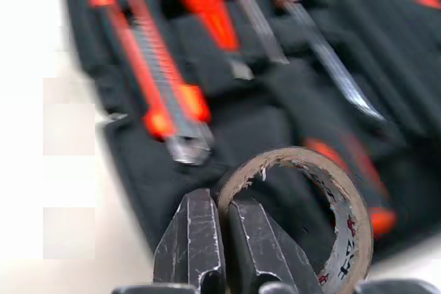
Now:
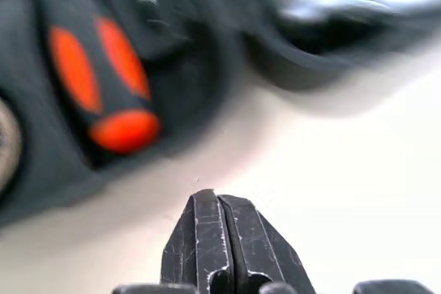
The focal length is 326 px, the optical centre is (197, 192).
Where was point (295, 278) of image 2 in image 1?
on the gripper
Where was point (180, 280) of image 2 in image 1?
on the gripper
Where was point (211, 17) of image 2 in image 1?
hidden
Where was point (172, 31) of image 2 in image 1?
hidden
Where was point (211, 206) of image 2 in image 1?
on the gripper
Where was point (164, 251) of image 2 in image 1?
on the gripper
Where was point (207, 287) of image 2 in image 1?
on the gripper
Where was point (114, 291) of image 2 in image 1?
on the gripper
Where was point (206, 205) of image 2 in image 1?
on the gripper
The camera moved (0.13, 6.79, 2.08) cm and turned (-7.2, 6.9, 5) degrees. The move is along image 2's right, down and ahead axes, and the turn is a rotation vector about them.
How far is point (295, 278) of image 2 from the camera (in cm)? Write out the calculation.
Match in image 1: it moves with the camera, so can't triangulate
Depth by eye ≈ 6.2 cm
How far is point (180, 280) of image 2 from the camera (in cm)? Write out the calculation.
Match in image 1: it moves with the camera, so can't triangulate
Depth by eye ≈ 6.2 cm
